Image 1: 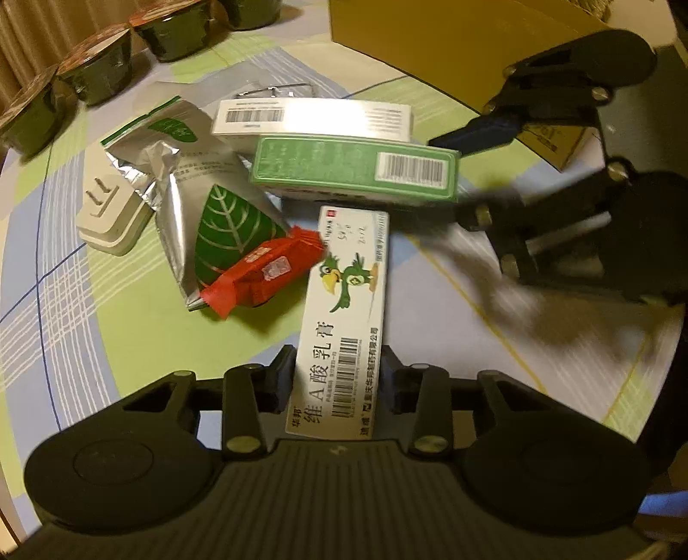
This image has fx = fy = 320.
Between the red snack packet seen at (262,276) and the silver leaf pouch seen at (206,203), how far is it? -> 58 mm
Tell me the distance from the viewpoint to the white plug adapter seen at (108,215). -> 202 mm
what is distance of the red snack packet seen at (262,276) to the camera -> 161 mm
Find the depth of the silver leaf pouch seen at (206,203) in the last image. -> 173 mm
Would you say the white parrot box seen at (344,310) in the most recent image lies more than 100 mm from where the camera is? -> yes
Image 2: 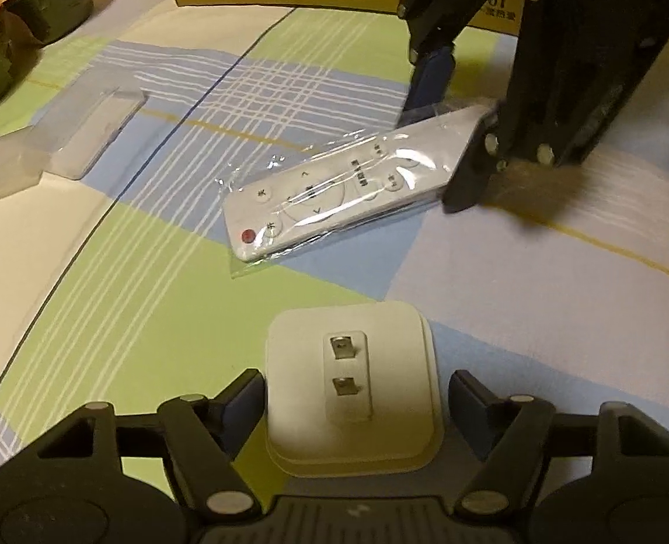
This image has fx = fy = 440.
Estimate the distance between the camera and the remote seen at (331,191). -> 205 mm
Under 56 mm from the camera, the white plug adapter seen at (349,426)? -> no
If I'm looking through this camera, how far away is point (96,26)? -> 367 mm
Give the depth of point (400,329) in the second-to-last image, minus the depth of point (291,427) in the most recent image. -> 60 mm
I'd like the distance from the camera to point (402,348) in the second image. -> 139 mm
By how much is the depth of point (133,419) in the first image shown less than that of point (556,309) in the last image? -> 108 mm
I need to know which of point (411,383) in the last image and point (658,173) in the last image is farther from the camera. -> point (658,173) in the last image
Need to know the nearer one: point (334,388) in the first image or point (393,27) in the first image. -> point (334,388) in the first image
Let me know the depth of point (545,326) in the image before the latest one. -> 185 mm
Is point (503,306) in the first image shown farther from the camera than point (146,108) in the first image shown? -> no
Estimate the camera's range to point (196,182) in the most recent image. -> 226 mm
